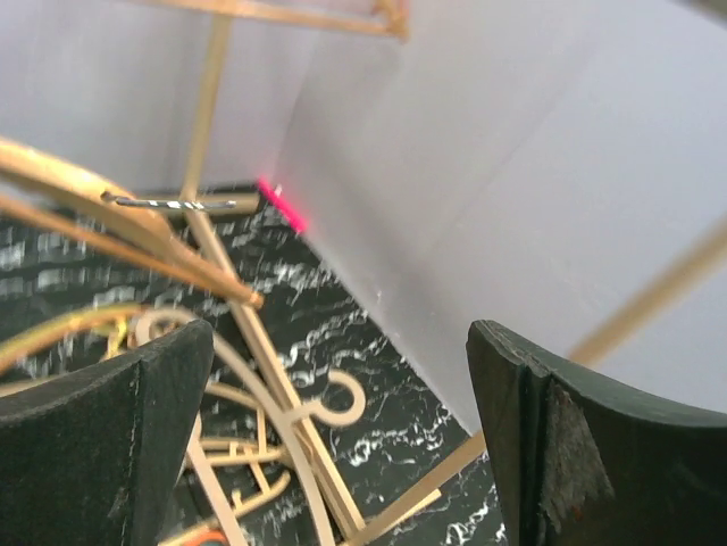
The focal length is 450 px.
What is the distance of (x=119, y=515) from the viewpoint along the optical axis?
8.9 centimetres

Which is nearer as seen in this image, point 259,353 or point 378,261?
point 259,353

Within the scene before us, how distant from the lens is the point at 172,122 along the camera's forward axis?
2.391 ft

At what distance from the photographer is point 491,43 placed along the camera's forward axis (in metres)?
0.58

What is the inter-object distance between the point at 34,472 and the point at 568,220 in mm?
586

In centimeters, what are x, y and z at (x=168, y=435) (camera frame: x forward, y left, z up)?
(11.3, 5.0, -4.0)

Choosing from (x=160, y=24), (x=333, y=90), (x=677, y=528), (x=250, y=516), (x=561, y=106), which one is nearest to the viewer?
(x=677, y=528)

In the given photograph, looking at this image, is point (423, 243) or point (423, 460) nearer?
point (423, 460)

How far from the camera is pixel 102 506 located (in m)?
0.08

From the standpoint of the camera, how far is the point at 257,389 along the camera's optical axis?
553 millimetres

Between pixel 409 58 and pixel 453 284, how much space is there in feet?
1.14

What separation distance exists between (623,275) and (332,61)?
0.57 m

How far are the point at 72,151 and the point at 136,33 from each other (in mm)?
205

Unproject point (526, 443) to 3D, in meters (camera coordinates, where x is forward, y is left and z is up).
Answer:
(0.101, -0.037, -0.038)

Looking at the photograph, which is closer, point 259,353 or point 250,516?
point 250,516

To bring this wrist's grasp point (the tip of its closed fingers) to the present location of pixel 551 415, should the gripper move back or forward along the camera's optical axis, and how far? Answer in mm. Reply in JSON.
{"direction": "back", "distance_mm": 60}

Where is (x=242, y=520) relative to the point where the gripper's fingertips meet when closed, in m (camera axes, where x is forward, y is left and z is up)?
(0.335, 0.125, -0.249)

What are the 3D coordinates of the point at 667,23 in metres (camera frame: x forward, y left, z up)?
(0.454, -0.311, 0.260)

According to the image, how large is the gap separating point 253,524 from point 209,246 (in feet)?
1.34

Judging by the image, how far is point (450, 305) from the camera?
696 millimetres

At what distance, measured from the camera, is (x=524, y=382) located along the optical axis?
103 millimetres

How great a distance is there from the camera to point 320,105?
813 mm

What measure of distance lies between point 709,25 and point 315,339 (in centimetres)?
60.3

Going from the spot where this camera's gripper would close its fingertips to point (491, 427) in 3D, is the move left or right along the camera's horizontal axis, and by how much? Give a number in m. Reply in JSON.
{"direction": "right", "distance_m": 0.044}

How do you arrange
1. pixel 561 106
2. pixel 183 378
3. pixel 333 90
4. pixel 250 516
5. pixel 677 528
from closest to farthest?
1. pixel 677 528
2. pixel 183 378
3. pixel 250 516
4. pixel 561 106
5. pixel 333 90

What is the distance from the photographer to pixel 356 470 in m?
0.58

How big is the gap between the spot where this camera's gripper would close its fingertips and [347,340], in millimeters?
588
